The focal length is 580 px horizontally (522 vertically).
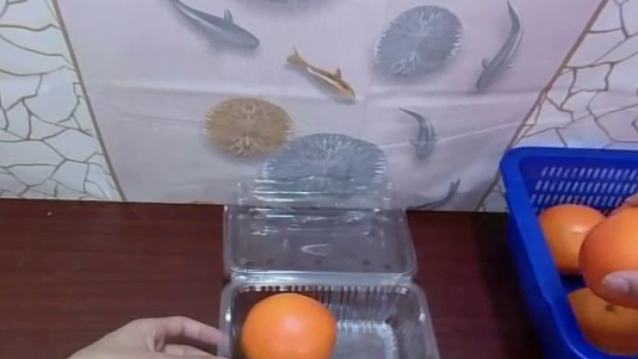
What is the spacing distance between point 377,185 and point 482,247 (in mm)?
135

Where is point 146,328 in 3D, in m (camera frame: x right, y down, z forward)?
(-0.129, 0.122, 0.410)

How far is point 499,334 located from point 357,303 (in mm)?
139

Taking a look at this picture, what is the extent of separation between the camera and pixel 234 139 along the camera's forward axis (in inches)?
21.48

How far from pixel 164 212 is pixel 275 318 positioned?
251 millimetres

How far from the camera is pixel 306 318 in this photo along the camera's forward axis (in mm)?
443

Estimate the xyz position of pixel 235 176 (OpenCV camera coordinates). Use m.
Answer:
(-0.085, -0.003, 0.585)

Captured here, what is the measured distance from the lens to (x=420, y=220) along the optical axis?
661mm

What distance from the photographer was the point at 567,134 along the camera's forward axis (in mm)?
584

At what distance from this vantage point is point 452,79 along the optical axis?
0.498 metres

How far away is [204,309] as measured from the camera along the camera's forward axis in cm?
53.9

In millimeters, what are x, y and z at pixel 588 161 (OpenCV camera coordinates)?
(260, -17, 585)

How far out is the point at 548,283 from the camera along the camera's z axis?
458 millimetres

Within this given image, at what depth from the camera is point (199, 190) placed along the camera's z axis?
607mm

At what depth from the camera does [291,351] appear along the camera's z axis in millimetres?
437
